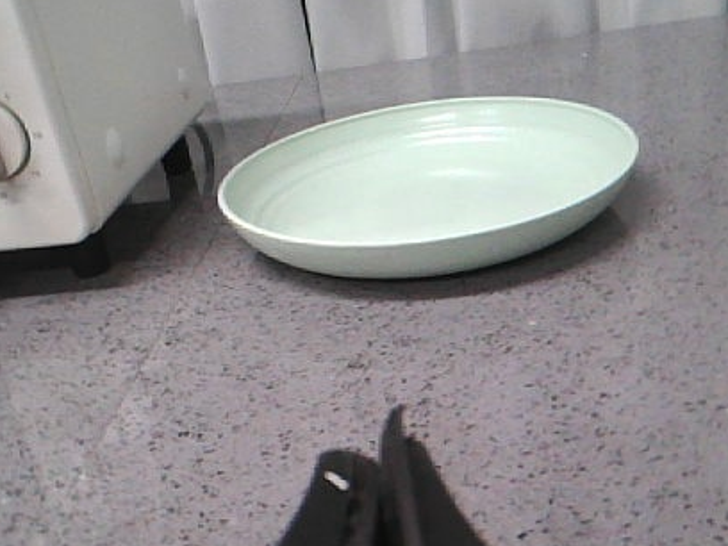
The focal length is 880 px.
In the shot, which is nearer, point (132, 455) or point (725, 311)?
point (132, 455)

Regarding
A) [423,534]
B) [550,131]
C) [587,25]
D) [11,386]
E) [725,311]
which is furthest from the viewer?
[587,25]

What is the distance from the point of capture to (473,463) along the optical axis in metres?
0.26

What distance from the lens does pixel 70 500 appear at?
0.27 meters

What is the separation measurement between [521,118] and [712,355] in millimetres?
219

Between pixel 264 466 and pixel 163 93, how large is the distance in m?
0.28

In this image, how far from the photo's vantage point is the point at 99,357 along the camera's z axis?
346 millimetres

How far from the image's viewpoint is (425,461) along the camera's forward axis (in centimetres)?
10.8

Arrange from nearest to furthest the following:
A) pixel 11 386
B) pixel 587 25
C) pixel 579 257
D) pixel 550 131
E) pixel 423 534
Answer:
pixel 423 534
pixel 11 386
pixel 579 257
pixel 550 131
pixel 587 25

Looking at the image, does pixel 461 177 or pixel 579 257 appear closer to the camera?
pixel 579 257

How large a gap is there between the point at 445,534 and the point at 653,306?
9.96 inches

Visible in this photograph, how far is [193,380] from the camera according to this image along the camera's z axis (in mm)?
320

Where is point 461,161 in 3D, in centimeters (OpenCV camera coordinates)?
(5.3, -6.1, 47.9)

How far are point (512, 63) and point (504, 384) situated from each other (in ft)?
1.45

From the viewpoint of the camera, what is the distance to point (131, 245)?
450mm

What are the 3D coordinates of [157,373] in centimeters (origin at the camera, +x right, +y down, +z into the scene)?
(-7.7, 3.8, 32.8)

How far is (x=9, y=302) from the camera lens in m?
0.41

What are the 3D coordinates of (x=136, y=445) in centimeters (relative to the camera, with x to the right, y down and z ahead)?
(-7.5, 5.7, 28.9)

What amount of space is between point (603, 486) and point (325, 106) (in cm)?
46.2

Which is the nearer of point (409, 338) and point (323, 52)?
point (409, 338)

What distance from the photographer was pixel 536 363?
299 millimetres

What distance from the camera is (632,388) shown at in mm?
278

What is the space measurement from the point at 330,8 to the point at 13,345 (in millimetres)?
458
